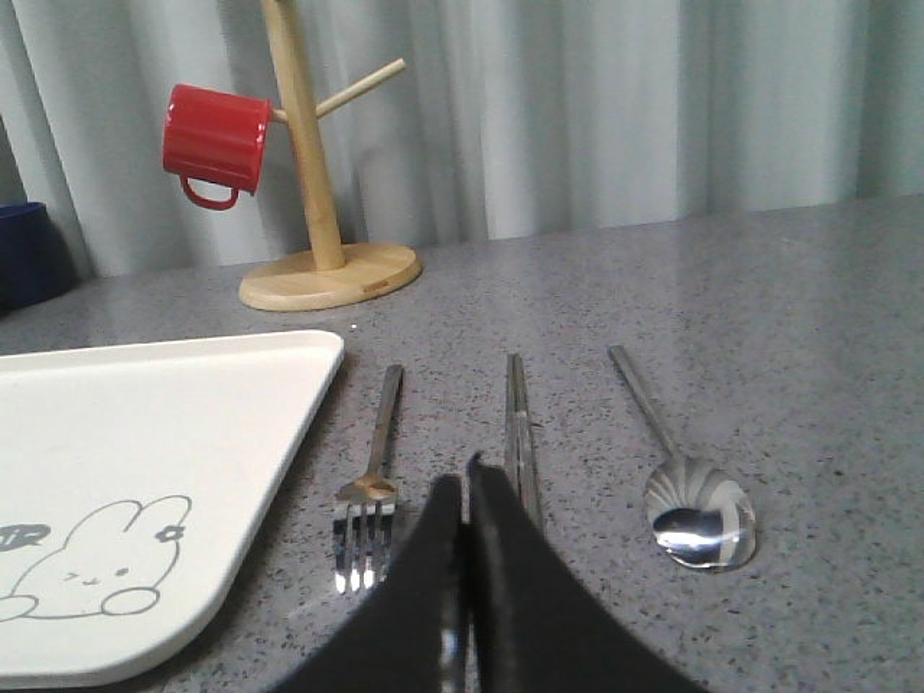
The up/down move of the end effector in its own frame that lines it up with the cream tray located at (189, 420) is 10.9 centimeters down.
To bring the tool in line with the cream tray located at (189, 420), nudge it left.
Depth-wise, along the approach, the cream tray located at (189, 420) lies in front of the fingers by 24.2 centimeters.
